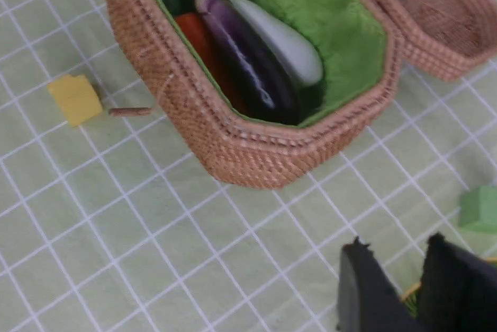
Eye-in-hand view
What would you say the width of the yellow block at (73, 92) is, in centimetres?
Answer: About 4 cm.
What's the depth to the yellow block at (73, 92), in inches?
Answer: About 18 in.
